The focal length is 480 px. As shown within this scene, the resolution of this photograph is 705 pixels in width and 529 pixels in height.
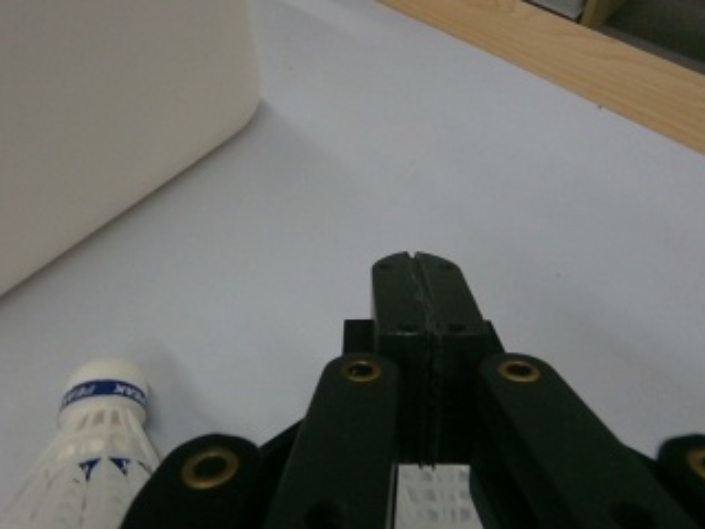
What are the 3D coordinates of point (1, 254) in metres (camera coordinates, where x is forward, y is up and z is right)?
(0.186, 0.004, -0.133)

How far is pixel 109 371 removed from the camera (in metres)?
0.16

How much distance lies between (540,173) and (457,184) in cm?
4.2

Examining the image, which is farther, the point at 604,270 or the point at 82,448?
the point at 604,270

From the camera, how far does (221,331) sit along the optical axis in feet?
0.63

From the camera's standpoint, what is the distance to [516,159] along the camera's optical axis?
0.764 ft

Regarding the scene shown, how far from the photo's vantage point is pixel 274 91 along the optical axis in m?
0.27

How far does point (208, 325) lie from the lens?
0.19 metres

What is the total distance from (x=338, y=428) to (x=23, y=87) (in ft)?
0.53

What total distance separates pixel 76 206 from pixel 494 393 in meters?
0.19

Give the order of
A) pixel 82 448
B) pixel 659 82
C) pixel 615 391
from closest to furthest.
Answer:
pixel 82 448
pixel 615 391
pixel 659 82

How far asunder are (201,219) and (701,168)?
0.784 feet

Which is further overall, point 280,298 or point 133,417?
point 280,298

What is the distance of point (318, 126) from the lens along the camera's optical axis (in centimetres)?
25.3

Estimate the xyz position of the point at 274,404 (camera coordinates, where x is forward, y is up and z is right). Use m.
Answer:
(0.174, -0.051, -0.028)

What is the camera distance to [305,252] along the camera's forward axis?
210 millimetres

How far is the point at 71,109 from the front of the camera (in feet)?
0.56
